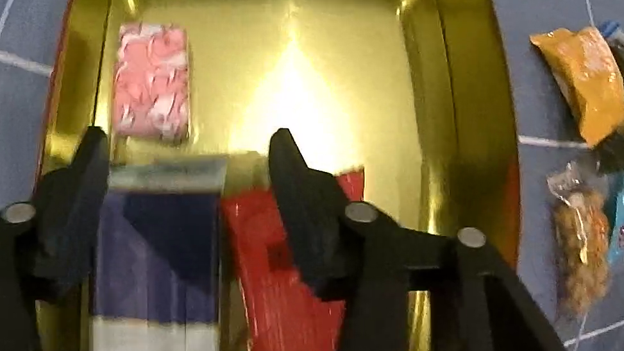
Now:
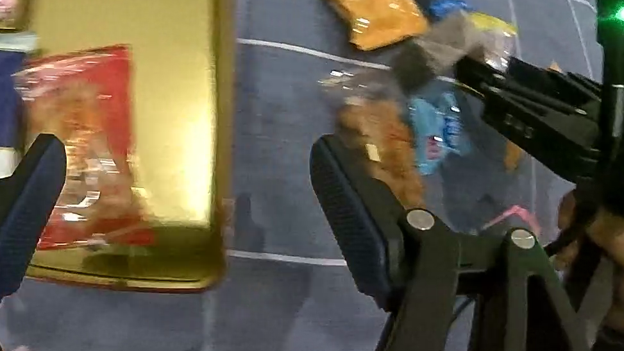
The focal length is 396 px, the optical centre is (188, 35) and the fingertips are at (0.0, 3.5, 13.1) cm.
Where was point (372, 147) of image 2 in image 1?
[584, 248]
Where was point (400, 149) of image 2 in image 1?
[600, 244]
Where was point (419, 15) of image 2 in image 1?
[623, 94]
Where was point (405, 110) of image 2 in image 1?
[607, 201]
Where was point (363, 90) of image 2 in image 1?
[579, 184]
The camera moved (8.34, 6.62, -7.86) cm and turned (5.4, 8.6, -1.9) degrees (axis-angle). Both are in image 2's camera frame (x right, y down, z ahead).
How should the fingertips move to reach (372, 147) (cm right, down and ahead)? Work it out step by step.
Match in image 1: (584, 248)
Lens distortion: too large to triangulate
Depth by eye ≈ 19.6 cm
Right of the camera ≈ 10.2 cm
Down from the camera ≈ 6.1 cm
Offset = (right, down, depth) - fingertips = (10.2, 6.1, 19.6) - (0.0, 3.5, 13.1) = (10.2, 2.6, 6.5) cm
Between the fingers? no
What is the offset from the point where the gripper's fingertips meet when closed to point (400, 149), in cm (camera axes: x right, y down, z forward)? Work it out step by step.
Match in image 1: (600, 244)
Lens distortion: too large to triangulate
Depth by eye ≈ 19.5 cm
Right of the camera ≈ 12.0 cm
Down from the camera ≈ 6.5 cm
Offset = (right, down, depth) - fingertips = (12.0, 6.5, 19.5) - (0.0, 3.5, 13.1) = (12.0, 3.0, 6.4) cm
Between the fingers? no
